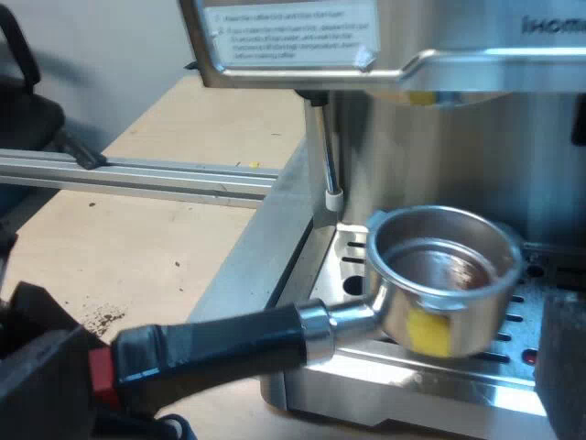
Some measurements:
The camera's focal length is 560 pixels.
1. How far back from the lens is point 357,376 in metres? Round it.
0.33m.
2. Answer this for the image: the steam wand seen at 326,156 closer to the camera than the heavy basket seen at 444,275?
No.
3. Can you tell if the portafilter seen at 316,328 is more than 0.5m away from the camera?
No.
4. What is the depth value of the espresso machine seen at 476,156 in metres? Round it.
0.36m.
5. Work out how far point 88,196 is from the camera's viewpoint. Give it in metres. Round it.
0.62m.
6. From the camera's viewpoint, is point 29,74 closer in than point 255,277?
No.
